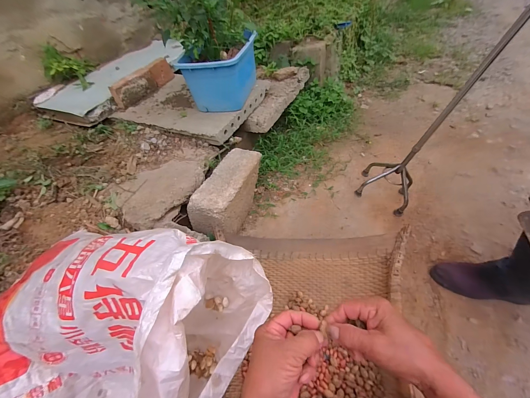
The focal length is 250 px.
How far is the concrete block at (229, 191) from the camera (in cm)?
97.5
